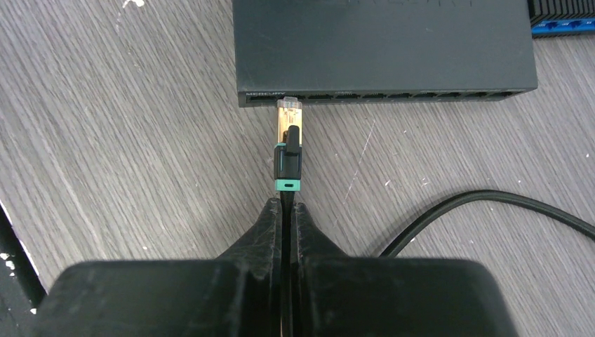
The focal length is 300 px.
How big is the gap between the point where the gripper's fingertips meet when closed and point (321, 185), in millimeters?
25

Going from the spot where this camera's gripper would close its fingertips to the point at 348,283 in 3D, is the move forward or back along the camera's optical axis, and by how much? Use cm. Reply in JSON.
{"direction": "back", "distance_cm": 11.6}

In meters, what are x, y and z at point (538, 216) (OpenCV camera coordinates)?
(0.148, 0.027, 0.182)

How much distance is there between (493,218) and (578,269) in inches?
2.54

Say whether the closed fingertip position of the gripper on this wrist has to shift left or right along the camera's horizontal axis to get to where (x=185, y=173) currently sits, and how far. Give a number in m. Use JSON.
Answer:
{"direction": "left", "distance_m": 0.052}

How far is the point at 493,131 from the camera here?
7.16 inches

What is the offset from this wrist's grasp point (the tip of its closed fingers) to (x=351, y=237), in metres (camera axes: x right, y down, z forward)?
(0.034, 0.017, 0.014)

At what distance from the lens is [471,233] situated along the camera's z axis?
0.572 ft

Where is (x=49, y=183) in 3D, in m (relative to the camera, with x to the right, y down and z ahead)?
(-0.116, 0.005, 0.143)

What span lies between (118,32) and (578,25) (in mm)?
257

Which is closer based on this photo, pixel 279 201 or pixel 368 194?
pixel 279 201

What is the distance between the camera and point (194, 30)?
0.159 meters

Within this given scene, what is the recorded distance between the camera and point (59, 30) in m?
0.149

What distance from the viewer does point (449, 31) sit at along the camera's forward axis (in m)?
0.154

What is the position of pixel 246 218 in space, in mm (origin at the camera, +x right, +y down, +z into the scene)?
(-24, 24, 156)

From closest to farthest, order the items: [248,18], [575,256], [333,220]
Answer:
[248,18]
[333,220]
[575,256]

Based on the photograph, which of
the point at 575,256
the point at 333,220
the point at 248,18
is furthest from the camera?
the point at 575,256

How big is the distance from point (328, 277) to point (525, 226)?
200 mm

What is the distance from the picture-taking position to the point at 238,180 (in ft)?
0.513

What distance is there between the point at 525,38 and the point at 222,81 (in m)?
0.163

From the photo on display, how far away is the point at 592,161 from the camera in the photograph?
0.191 m

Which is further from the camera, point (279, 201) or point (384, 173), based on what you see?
point (384, 173)

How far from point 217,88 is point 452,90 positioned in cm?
12.0

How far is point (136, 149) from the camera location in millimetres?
150

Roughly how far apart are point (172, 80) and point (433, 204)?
0.515ft

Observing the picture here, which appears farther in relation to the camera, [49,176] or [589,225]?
[589,225]

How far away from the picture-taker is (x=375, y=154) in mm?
169
